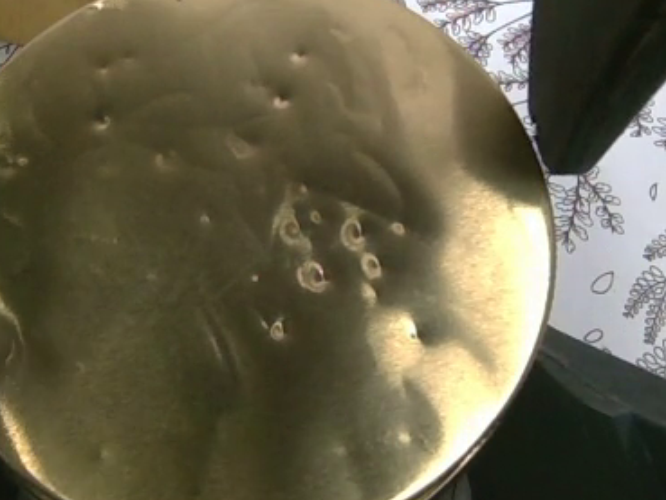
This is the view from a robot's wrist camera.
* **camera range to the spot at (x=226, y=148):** 9.2 cm
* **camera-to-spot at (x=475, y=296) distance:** 8.7 cm
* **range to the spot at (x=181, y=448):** 7.8 cm
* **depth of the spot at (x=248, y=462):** 7.8 cm
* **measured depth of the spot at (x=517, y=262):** 8.9 cm
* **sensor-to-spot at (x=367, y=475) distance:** 7.8 cm
